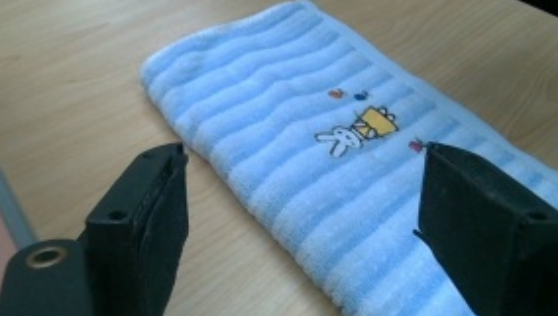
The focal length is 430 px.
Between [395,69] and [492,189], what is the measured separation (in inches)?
8.91

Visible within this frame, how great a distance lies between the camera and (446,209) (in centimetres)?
9.3

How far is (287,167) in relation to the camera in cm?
22.4

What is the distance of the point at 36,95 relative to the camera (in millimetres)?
276

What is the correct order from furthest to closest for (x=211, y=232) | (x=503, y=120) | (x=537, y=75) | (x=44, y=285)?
(x=537, y=75) → (x=503, y=120) → (x=211, y=232) → (x=44, y=285)

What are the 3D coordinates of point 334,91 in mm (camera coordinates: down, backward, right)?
(-43, -278, 36)

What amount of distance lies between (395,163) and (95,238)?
19.7 centimetres

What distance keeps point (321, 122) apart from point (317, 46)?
0.276ft

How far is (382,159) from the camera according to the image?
24.1 cm

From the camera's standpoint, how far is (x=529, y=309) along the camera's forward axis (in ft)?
0.245

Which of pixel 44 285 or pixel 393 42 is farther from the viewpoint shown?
pixel 393 42

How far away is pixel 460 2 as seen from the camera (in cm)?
38.9

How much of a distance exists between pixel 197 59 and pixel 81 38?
0.366ft

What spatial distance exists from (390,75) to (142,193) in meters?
0.243

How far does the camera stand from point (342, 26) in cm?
31.9

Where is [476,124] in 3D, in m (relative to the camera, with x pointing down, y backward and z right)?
(-0.020, -0.264, 0.120)

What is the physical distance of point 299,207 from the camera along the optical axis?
0.689 ft

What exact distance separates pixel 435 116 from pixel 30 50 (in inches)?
11.39

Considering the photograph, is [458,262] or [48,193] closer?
[458,262]

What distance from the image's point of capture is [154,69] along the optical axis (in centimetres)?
26.9

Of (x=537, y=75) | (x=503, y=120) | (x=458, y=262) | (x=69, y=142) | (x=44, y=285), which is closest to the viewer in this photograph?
(x=44, y=285)

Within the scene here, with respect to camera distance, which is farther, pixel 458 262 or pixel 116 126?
pixel 116 126

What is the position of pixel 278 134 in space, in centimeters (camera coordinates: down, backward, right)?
(-1.3, -24.0, -0.1)
